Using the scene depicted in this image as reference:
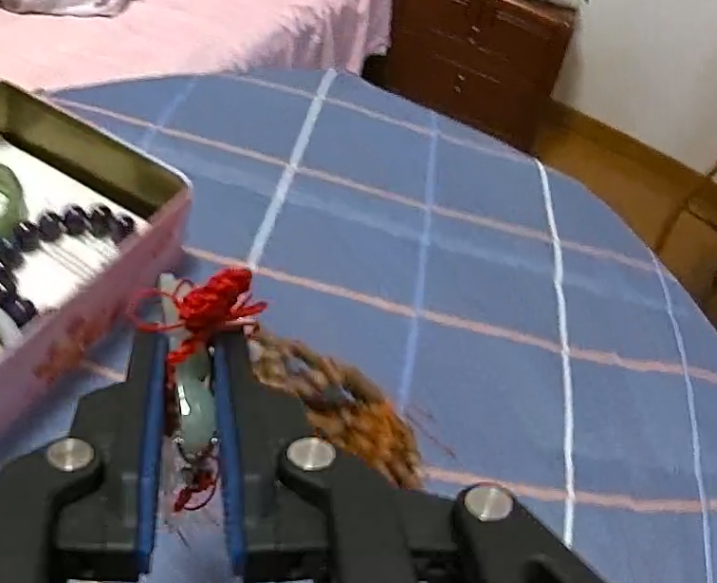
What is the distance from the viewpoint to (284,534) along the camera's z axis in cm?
6.9

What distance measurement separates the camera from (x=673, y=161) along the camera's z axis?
1.89 m

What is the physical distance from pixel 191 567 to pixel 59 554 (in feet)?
0.49

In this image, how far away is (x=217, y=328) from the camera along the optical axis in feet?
0.35

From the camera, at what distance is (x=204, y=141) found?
352mm

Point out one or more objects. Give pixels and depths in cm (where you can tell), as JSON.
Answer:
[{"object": "jade pendant", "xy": [196, 405], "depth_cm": 10.3}, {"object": "brown beads", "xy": [351, 411], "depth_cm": 23.4}, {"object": "red knot", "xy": [212, 295]}, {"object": "tin", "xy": [46, 354], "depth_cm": 19.9}]

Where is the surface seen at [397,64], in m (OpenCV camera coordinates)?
(0.138, -0.644, 1.609)

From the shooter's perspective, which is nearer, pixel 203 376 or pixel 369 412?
pixel 203 376

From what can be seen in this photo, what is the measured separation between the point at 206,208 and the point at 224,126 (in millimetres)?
79

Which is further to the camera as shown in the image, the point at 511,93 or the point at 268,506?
the point at 511,93

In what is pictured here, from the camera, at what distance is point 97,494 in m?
0.07

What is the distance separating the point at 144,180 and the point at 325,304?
112mm

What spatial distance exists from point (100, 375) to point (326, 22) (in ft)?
3.44

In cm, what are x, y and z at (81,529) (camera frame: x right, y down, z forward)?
(-3.2, 3.1, 6.3)

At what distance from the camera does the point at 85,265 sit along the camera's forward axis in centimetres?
26.3

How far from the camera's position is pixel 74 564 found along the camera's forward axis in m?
0.06

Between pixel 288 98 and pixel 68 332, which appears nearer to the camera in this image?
pixel 68 332

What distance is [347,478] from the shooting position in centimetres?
7.6
